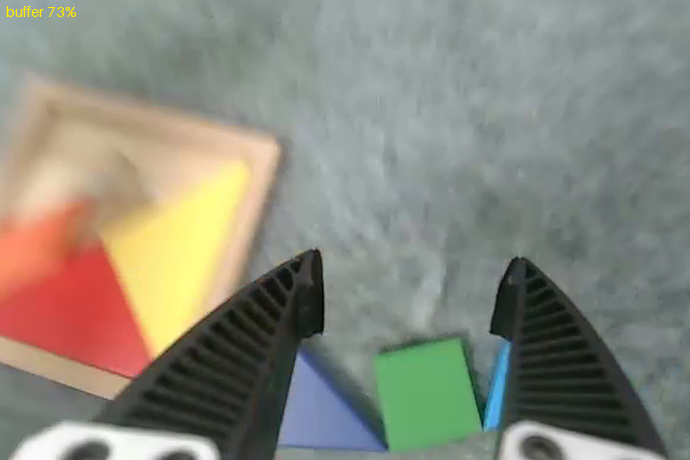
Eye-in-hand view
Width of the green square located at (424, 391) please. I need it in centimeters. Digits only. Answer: 4.0
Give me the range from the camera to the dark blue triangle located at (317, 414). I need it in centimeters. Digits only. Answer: 22.4
